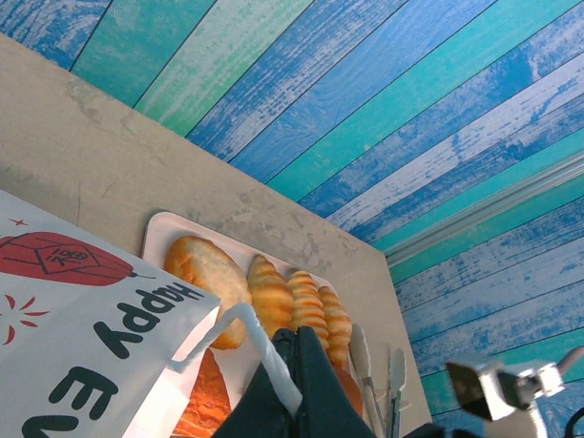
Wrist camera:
The distance from the camera to the spot at pixel (6,129) is 39.6 centimeters.
The vector from the oval roll seen at (206,281) to the spot at pixel (419,157) has a length of 52.5 centimeters.
Of the spot at pixel (293,361) and the oval roll seen at (206,281), the one in front from the camera's view is the spot at pixel (293,361).
The straight-line distance between the spot at pixel (262,338) and the spot at pixel (6,129) is 45.5 centimeters.
Of the spot at pixel (262,338) and the spot at pixel (182,180), the more remote from the camera is the spot at pixel (182,180).
The estimated depth of the spot at pixel (340,10) from the camera is 50.9 centimeters.
